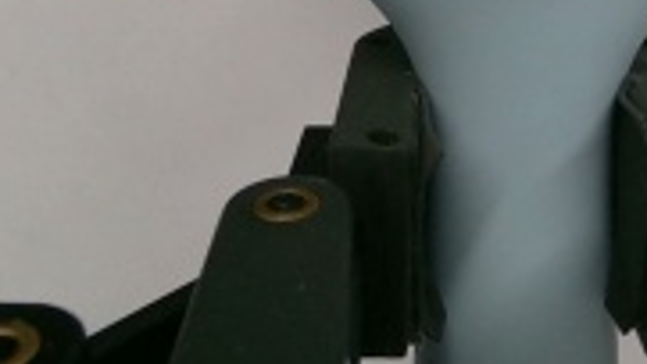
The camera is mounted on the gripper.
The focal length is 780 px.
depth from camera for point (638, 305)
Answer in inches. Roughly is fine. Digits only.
3
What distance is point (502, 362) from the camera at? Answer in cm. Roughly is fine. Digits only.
9
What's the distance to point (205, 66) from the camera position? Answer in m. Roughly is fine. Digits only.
0.27
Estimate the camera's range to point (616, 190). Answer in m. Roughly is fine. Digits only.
0.09
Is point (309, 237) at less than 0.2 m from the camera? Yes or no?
Yes.
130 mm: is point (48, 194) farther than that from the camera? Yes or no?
Yes.
